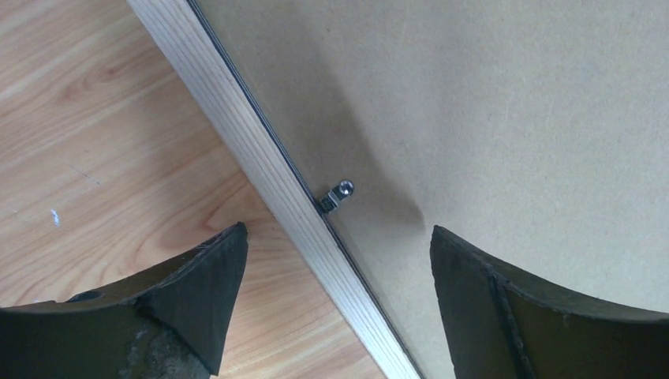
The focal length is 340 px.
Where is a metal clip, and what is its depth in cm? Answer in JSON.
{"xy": [340, 193], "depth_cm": 14.7}
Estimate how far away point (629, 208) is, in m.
0.18
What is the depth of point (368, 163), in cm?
14.7
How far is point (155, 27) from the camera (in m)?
0.12
